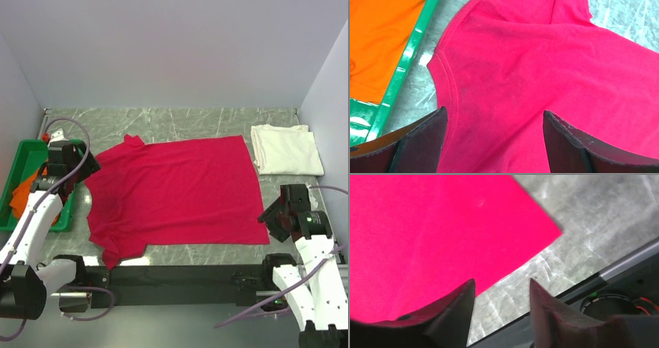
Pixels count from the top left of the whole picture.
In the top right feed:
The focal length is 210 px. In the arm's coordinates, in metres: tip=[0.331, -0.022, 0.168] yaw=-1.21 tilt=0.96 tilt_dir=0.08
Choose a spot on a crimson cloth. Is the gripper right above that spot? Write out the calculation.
Crimson cloth: pixel (545, 67)
Where the gripper would land: (458, 103)
Gap right in the image ≈ 0.140 m
Gap up in the image ≈ 0.059 m
Image right, in the arm's axes = (cos(yaw), sin(yaw)) = (cos(-1.21), sin(-1.21)) = (0.353, -0.936)
Image up, in the arm's axes = (-sin(yaw), cos(yaw)) = (0.936, 0.353)
Move = gap right × image right + gap up × image up = 0.140 × (0.353, -0.936) + 0.059 × (0.936, 0.353) = (0.105, -0.110) m
Target = tip + move = (0.331, -0.022) + (0.105, -0.110) = (0.436, -0.132) m
Length of the move = √(0.105² + (-0.110)²) = 0.152 m
Lined up (within 0.02 m)? 0.152 ≥ 0.02, so no
